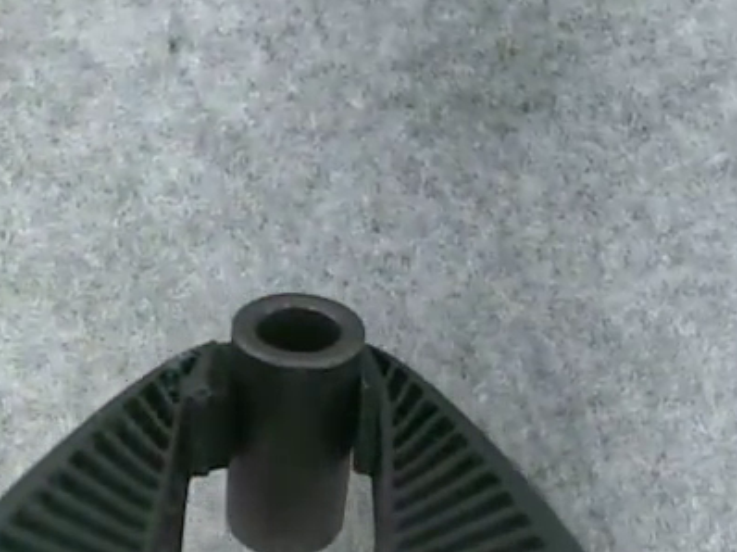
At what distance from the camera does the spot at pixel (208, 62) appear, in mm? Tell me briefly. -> The spot at pixel (208, 62) sits about 250 millimeters away.
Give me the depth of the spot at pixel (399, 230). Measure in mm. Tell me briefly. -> Depth: 251 millimeters.
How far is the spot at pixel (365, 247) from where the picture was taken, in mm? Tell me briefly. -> Looks like 251 millimeters.
